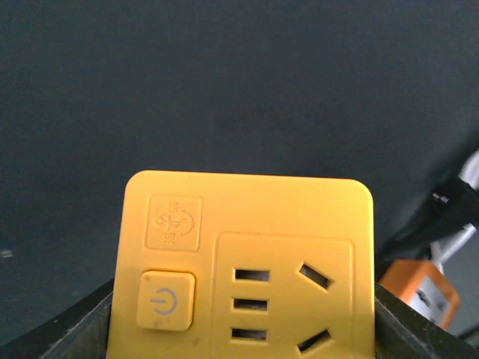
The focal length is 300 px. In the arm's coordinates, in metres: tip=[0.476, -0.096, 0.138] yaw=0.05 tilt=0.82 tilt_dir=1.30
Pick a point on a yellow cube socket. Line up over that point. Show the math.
Yellow cube socket: pixel (240, 265)
Going straight down, the gripper lands at: (242, 283)
Gap right in the image ≈ -0.009 m
Gap up in the image ≈ 0.004 m
Image right, in the arm's axes = (cos(yaw), sin(yaw)) = (cos(0.05), sin(0.05)) = (0.999, 0.050)
Image up, in the arm's axes = (-sin(yaw), cos(yaw)) = (-0.050, 0.999)
Move = gap right × image right + gap up × image up = -0.009 × (0.999, 0.050) + 0.004 × (-0.050, 0.999) = (-0.009, 0.004) m
Target = tip + move = (0.476, -0.096) + (-0.009, 0.004) = (0.467, -0.092) m
Distance to move = √((-0.009)² + 0.004²) = 0.010 m
Lined up before moving (within 0.02 m)? 0.010 < 0.02, so yes
